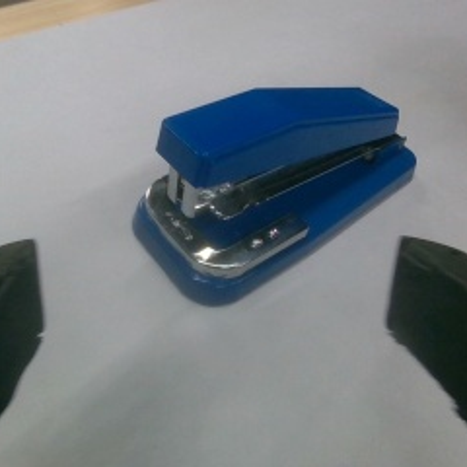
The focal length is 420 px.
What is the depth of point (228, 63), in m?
0.267
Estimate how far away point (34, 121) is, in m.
0.219
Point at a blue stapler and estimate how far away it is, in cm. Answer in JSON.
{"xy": [287, 158], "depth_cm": 14.6}
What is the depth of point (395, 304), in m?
0.090
